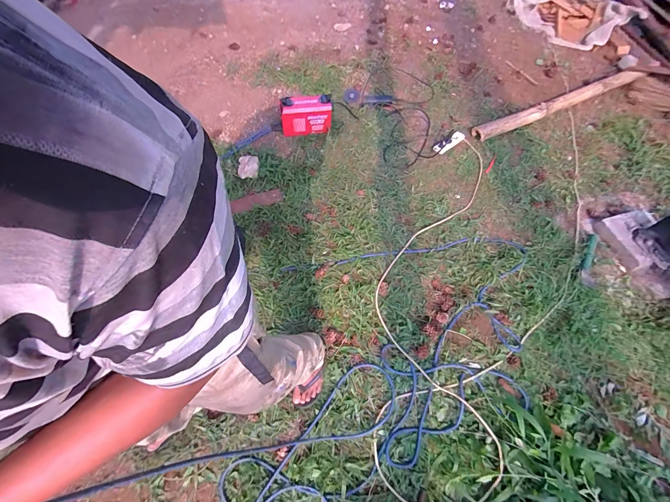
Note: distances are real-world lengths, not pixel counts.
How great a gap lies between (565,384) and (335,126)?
5.293ft

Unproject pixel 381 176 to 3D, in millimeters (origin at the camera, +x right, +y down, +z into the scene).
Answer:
(243, -386, 1552)

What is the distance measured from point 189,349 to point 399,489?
3.878 feet

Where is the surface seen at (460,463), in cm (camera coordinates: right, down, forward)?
(45.9, 77.7, 109.2)

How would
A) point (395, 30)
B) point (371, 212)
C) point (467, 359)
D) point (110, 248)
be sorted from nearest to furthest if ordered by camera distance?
1. point (110, 248)
2. point (467, 359)
3. point (371, 212)
4. point (395, 30)

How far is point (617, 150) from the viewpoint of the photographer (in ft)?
5.712

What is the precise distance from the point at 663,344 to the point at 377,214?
1.304 m

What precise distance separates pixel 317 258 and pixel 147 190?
1.234 meters

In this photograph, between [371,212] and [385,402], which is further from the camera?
[371,212]

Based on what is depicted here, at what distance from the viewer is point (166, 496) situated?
3.306 ft

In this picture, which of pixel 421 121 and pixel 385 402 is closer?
pixel 385 402

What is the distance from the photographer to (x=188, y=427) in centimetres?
107.8

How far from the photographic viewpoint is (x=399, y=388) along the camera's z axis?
115.4 cm

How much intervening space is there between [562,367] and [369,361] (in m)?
0.783

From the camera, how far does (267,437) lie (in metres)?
1.082

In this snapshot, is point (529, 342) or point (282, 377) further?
point (529, 342)

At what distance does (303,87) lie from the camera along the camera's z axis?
1.837m

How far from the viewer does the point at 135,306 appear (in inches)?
5.58

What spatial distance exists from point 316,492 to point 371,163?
1444 mm

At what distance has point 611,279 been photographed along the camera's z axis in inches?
53.40

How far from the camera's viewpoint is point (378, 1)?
221.4cm

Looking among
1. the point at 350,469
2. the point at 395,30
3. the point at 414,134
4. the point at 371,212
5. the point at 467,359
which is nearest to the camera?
the point at 350,469

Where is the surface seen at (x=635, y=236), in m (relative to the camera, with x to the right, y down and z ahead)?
(1.431, -0.069, 1.424)
